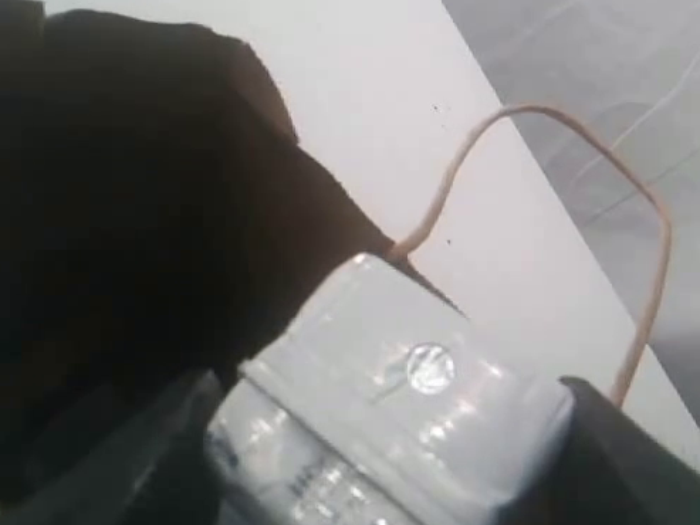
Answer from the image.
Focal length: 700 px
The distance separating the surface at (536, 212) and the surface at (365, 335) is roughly 49 centimeters.
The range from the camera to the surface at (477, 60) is 61 centimeters.
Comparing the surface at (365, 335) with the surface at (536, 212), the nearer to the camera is the surface at (365, 335).
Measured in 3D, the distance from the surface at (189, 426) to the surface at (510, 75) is 57 centimeters.
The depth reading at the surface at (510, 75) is 62 centimeters.
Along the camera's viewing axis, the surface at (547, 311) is 52 centimeters out.
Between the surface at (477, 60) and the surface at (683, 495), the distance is 57 centimeters.
